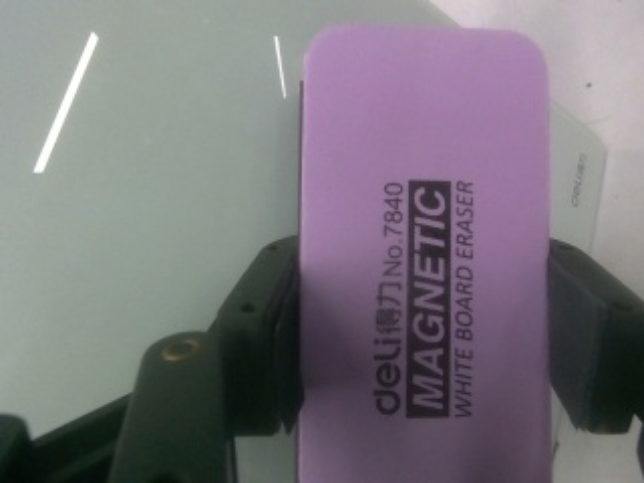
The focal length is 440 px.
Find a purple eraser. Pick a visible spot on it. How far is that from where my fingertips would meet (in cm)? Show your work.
Where the fingertips would meet: pixel (411, 270), depth ≈ 11.4 cm
Purple eraser: pixel (425, 172), depth ≈ 8.1 cm
Ahead = object depth - fingertip depth = 8.1 - 11.4 = -3.3 cm
Right of the fingertips ≈ 0.0 cm
Down from the fingertips ≈ -2.0 cm
Total distance = sqrt(ahead^2 + right^2 + down^2) = sqrt((-3.3)^2 + 0.0^2 + (-2.0)^2) = 3.9 cm
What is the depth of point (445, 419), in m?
0.08
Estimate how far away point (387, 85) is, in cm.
8.2
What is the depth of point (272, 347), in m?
0.07
